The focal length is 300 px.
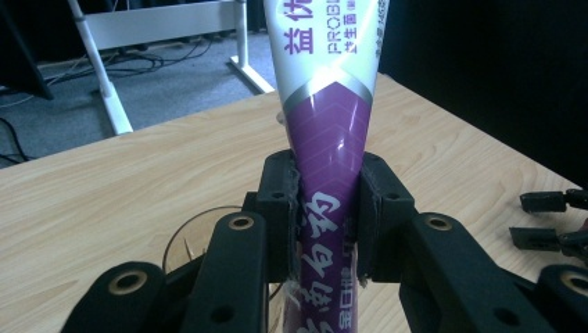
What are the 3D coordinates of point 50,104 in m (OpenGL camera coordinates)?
(-1.192, 0.302, -1.466)

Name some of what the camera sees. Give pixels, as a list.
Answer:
- clear glass cup (182, 240)

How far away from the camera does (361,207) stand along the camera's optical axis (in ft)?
0.297

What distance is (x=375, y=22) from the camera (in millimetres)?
86

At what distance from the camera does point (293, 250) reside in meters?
0.082

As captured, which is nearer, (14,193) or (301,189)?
(301,189)

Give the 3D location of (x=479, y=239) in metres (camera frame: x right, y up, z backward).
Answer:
(0.208, -0.082, -0.333)

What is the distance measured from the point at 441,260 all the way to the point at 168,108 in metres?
1.623

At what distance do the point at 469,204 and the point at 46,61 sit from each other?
2175mm

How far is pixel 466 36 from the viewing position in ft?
3.938

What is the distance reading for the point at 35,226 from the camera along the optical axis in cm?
29.9

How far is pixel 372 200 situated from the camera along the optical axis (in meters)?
0.080

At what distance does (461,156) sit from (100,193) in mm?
476

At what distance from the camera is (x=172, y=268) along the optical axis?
0.624 feet

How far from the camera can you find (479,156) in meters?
0.441

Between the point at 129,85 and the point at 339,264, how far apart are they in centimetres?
185.4

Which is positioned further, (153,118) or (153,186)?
(153,118)

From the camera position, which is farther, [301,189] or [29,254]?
[29,254]
